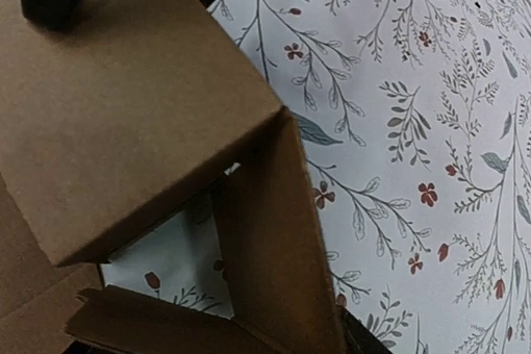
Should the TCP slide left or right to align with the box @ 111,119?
With respect to the fingers, the box @ 111,119 is located on the left.
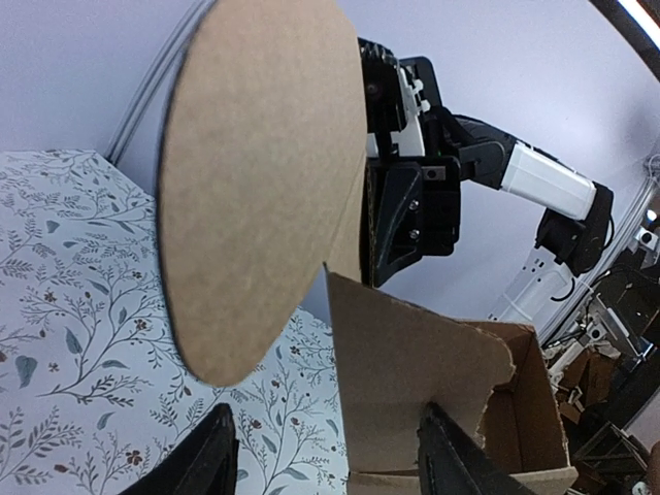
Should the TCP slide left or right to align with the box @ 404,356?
With respect to the fingers, the box @ 404,356 is located on the right.
